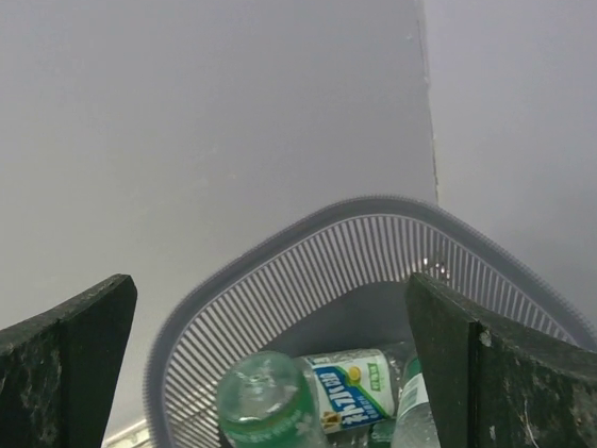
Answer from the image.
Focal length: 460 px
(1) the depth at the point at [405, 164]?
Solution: 21.1 inches.
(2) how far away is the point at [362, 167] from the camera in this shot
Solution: 20.1 inches.
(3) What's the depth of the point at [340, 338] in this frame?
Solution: 17.6 inches.
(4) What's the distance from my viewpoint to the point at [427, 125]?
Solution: 20.1 inches.
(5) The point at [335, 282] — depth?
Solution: 16.1 inches.
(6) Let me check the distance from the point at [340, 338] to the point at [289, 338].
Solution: 2.2 inches.
